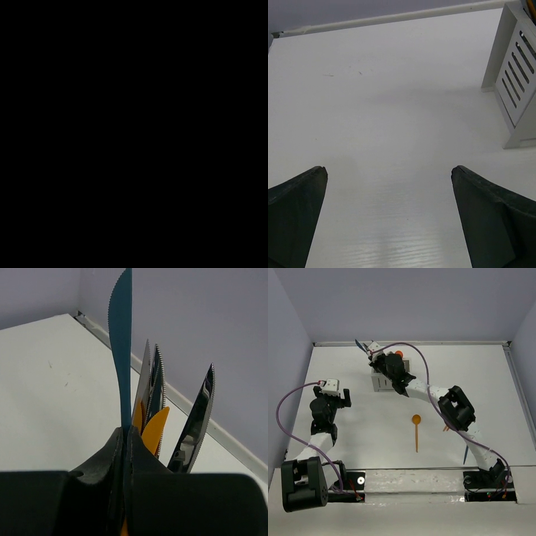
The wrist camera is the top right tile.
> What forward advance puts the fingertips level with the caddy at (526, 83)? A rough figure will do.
In the gripper's forward direction, the gap from the tips to the caddy at (526, 83) measures 11 centimeters.
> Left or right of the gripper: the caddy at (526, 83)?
To center on the caddy at (526, 83), the arm must translate right.
